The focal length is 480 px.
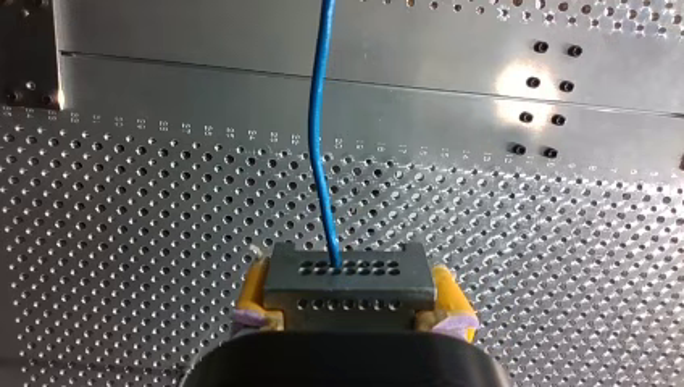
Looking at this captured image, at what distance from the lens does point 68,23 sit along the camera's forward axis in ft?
1.366

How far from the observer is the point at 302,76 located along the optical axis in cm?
43.3

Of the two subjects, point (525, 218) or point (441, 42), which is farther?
point (525, 218)

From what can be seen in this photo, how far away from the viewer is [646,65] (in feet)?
1.406

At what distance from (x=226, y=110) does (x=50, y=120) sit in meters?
0.159

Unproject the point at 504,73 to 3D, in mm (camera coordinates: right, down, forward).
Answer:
(141, -118, 430)

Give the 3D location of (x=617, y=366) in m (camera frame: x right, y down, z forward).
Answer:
(0.293, 0.172, 0.523)

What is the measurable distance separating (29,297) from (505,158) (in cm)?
49.1

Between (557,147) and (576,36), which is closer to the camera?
(576,36)

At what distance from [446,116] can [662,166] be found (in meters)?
0.211

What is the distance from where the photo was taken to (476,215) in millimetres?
470

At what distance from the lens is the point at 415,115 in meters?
0.441

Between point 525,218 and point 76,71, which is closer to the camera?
point 76,71

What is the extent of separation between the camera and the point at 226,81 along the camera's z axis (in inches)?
16.99

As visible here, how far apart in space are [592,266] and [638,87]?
17.5 centimetres

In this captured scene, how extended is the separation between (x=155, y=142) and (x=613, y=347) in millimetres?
508

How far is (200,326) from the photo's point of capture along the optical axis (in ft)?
1.661

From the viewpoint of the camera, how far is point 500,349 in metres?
0.516

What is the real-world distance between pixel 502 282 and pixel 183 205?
1.071ft

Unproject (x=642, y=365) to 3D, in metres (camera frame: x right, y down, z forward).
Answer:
(0.321, 0.170, 0.523)

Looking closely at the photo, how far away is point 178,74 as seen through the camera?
1.410 ft
